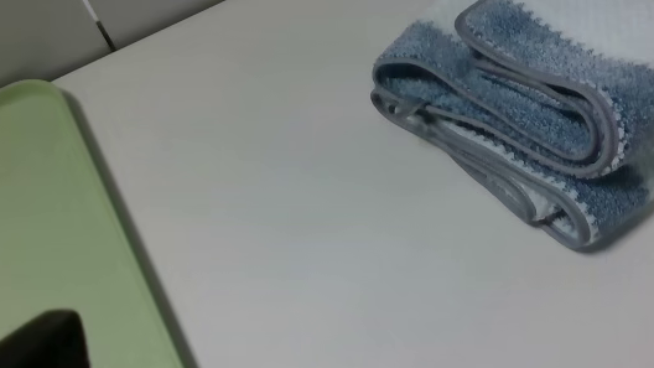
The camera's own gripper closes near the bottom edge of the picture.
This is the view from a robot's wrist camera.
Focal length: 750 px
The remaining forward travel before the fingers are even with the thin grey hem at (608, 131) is 28.6 cm.
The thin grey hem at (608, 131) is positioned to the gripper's right.
